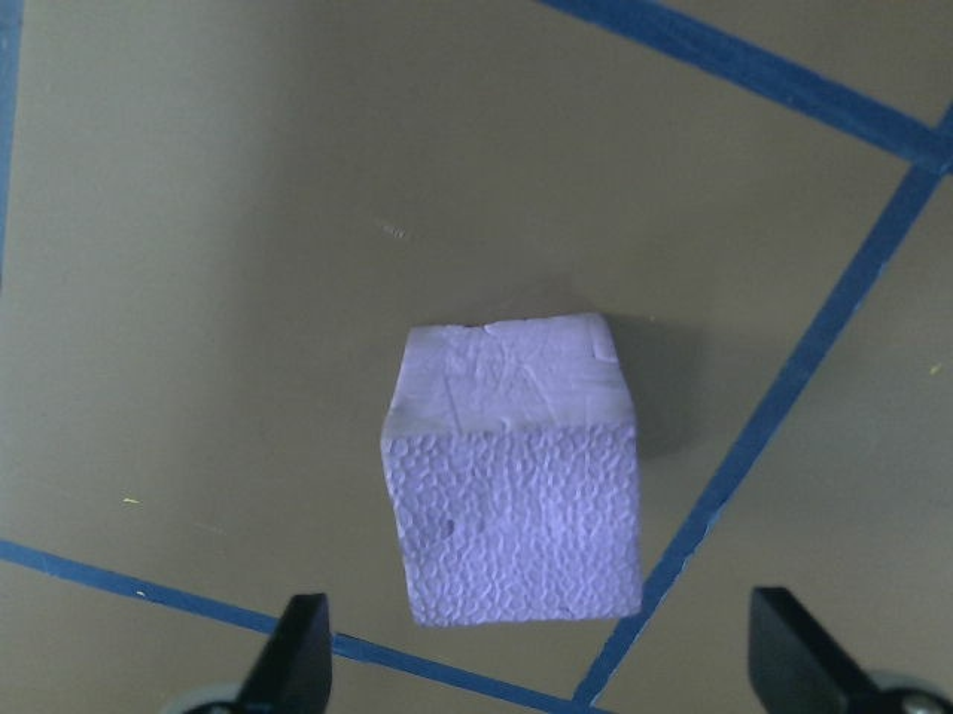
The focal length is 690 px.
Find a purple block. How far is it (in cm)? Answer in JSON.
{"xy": [508, 442], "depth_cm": 15.0}
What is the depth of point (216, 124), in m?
0.186
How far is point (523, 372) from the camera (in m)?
0.174
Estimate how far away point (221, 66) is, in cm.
18.0
